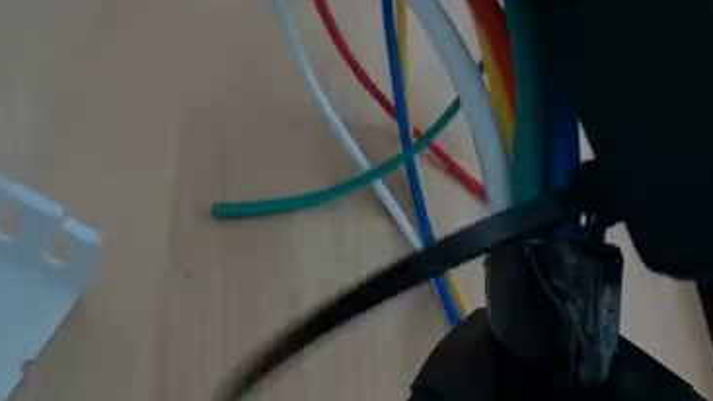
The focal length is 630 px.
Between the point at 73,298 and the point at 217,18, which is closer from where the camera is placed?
the point at 73,298

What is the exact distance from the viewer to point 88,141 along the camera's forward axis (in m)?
0.234

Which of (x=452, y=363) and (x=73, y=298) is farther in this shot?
(x=73, y=298)

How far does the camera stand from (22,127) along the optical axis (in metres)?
0.226

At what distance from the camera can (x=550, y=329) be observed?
0.079 metres

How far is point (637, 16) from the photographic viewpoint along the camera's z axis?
73mm

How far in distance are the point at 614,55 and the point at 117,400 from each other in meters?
0.182

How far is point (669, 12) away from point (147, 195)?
0.199 meters

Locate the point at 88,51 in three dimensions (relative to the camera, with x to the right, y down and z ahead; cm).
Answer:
(-9.5, -5.3, 24.9)

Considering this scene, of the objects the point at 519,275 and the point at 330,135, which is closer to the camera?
the point at 519,275

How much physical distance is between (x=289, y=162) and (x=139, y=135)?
0.185ft

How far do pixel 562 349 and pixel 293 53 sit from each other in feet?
0.775

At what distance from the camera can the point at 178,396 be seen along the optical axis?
0.211m

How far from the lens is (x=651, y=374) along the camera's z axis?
7.1cm

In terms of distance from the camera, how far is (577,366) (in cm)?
7.5

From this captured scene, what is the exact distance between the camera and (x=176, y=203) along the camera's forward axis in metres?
0.239

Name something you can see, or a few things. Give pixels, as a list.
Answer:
- black zip tie (347, 306)
- cables (400, 88)

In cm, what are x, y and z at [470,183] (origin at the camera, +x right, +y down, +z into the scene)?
(5.7, -0.8, 30.9)
